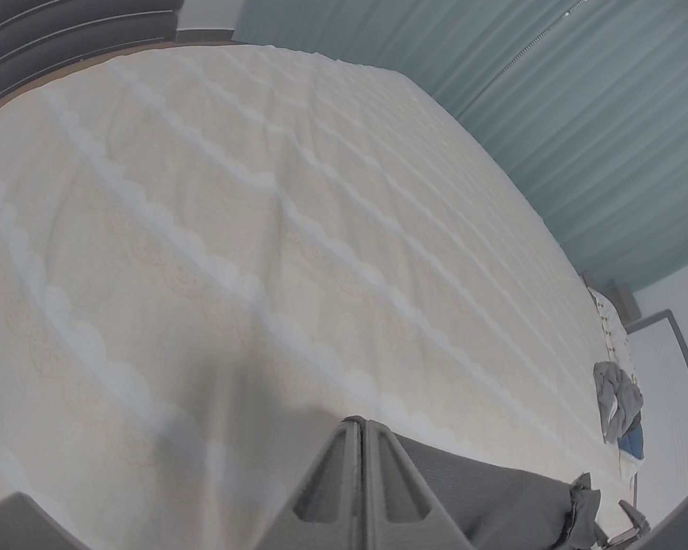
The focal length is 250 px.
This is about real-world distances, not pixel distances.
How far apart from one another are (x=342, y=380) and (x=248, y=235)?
0.357ft

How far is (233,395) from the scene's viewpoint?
0.350 ft

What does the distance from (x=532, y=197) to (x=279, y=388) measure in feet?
5.322

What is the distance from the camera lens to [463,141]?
72.1cm

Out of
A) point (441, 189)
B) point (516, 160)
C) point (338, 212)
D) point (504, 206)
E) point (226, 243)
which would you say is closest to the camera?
point (226, 243)

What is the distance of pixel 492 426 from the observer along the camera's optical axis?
182 millimetres

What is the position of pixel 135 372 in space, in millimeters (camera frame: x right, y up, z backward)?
(-98, -42, -89)

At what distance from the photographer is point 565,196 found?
3.508ft

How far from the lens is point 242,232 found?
0.509 feet

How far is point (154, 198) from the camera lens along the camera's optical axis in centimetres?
13.6

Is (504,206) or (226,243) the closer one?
(226,243)

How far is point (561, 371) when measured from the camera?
32.5 cm

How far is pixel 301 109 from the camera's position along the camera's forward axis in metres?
0.278

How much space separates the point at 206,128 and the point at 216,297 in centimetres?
16.3

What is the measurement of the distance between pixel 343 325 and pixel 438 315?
10.2 centimetres

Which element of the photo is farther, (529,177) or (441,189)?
(529,177)

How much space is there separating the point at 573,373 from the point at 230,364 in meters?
0.602

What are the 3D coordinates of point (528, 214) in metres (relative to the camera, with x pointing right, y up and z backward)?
(0.659, 0.235, -0.754)

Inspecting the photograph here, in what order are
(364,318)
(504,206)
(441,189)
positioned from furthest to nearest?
(504,206) > (441,189) > (364,318)

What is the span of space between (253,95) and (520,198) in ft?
3.262

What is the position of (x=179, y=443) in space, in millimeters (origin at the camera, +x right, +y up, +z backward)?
(-75, -73, -84)

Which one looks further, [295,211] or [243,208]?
[295,211]

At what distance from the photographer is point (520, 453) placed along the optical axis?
0.605 ft
